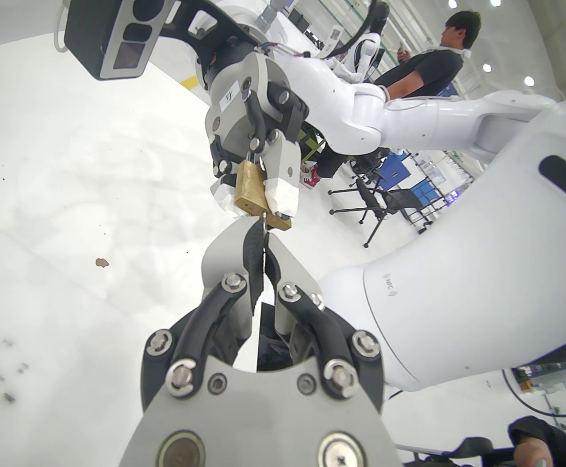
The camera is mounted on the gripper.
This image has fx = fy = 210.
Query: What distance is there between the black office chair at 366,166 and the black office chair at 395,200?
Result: I get 165.9 centimeters.
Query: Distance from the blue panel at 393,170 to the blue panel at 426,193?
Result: About 85.6 centimeters apart.
